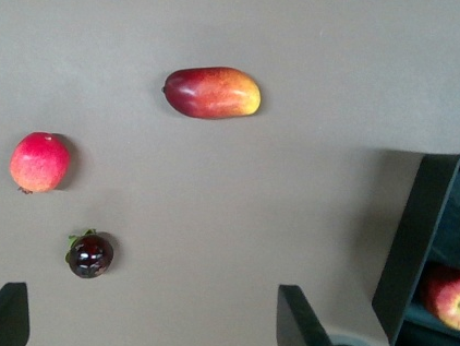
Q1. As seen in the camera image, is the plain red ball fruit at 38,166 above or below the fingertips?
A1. above

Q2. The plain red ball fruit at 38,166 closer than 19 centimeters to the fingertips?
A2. no

